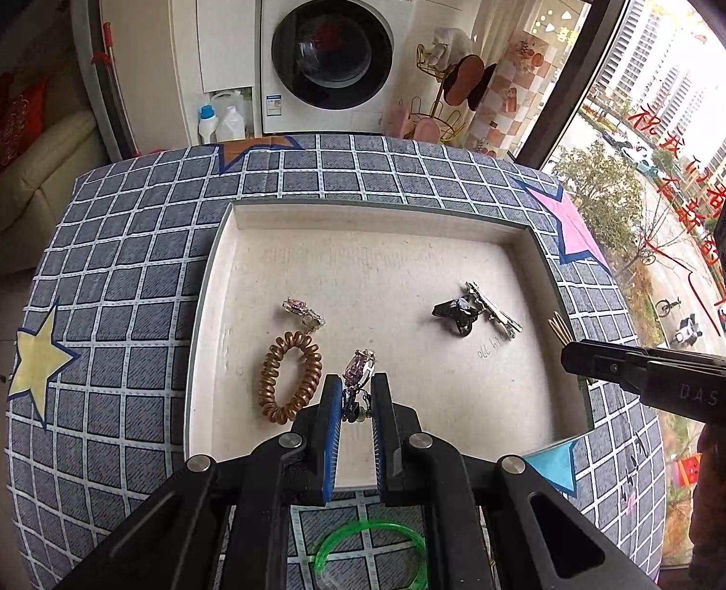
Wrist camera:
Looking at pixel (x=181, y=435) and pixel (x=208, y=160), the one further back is pixel (x=208, y=160).
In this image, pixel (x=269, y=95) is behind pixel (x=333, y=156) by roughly 28.6 inches.
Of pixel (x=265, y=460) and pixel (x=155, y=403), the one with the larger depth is pixel (x=155, y=403).
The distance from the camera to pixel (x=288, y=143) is 13.0 inches.
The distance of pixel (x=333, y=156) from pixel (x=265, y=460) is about 13.2 inches.
